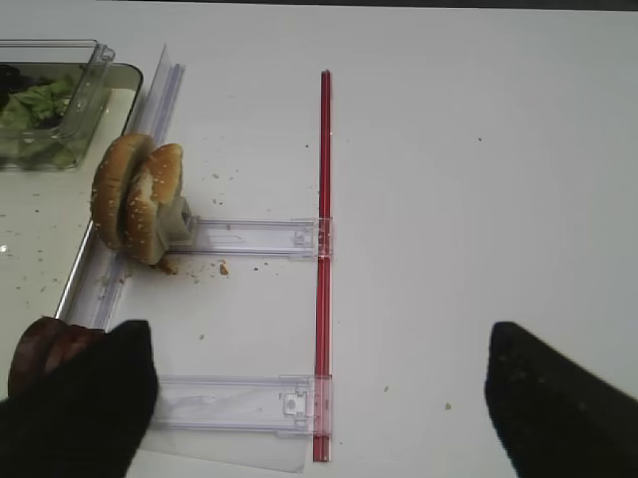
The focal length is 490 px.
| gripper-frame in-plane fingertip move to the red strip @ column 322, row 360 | Right 0.2cm / down 14.5cm. |
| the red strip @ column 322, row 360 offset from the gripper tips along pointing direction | 18.9cm. |
